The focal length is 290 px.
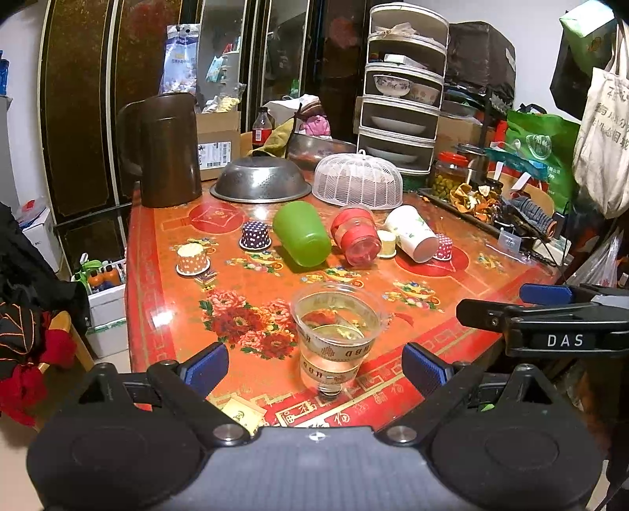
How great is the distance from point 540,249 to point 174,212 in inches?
32.88

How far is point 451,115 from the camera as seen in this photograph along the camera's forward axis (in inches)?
38.23

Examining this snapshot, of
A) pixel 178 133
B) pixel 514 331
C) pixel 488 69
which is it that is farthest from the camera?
pixel 488 69

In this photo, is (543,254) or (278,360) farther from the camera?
(543,254)

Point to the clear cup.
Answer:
(336, 337)

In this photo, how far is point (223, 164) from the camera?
2.474ft

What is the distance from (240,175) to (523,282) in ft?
2.066

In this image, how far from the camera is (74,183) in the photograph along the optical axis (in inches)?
33.46

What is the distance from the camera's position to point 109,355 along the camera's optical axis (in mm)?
1047

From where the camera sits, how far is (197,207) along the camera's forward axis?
58.5cm

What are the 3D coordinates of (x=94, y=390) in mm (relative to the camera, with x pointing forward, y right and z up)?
(71, -73, -38)

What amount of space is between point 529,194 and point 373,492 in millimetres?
1191

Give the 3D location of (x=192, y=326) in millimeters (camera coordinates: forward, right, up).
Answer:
(299, -134, -54)

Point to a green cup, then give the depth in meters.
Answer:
(301, 233), 0.379 meters

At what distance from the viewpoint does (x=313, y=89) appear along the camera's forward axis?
1236 millimetres

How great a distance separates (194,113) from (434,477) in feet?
2.348

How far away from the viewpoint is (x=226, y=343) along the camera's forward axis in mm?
285

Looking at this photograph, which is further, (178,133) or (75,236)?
(75,236)

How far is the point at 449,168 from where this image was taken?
26.74 inches
